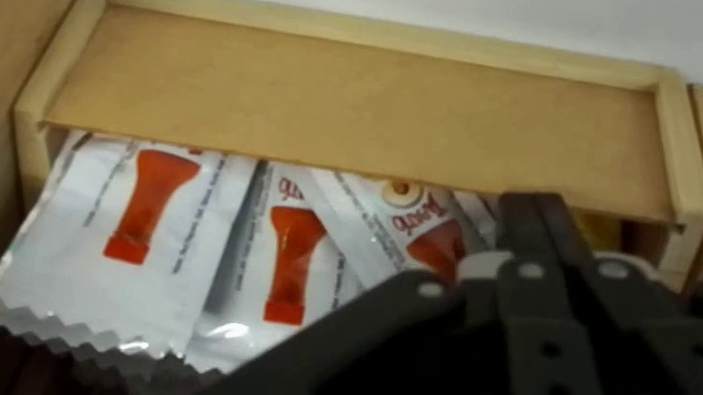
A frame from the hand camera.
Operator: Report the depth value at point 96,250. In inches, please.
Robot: Approx. 6.4 in
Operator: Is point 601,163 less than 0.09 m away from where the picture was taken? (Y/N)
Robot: N
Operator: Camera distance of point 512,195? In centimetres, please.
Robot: Approx. 16.4 cm
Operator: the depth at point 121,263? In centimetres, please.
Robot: Approx. 16.1 cm
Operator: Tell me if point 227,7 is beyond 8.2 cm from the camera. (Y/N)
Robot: Y
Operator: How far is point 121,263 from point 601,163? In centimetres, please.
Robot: Approx. 11.5 cm
